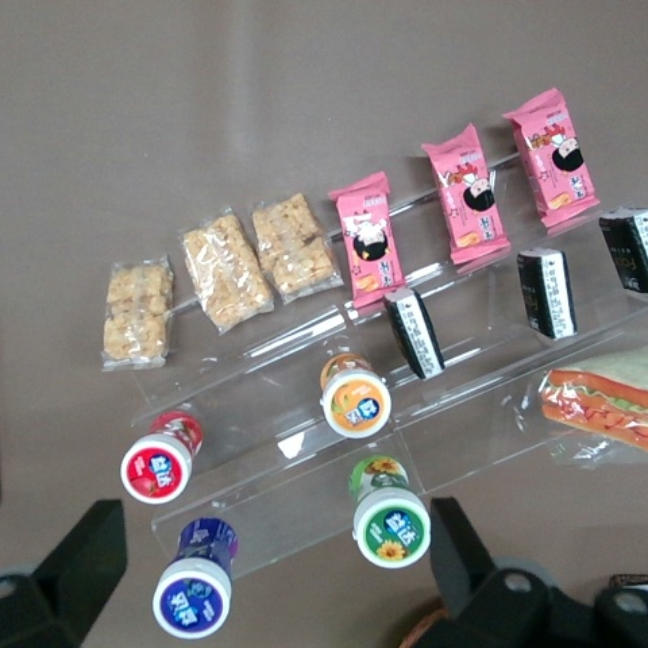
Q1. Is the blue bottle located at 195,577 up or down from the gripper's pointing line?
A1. down

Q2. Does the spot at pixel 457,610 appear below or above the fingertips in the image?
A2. below

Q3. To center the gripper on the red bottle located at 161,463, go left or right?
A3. left

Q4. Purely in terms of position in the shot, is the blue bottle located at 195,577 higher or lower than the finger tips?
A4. lower

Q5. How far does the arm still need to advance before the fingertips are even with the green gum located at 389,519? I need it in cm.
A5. ~20.2 centimetres

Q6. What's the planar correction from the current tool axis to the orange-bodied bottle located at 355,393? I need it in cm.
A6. 4.1 centimetres to the right, 3.5 centimetres down

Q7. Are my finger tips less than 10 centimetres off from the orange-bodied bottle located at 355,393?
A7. no

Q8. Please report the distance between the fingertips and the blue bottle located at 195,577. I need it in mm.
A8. ~261 millimetres

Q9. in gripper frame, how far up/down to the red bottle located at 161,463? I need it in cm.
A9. 9.3 centimetres down

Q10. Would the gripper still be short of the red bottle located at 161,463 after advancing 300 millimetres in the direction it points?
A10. no

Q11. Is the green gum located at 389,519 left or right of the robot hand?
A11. right

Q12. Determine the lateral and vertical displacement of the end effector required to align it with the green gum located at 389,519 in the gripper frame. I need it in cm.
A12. 6.1 centimetres to the right, 11.2 centimetres down

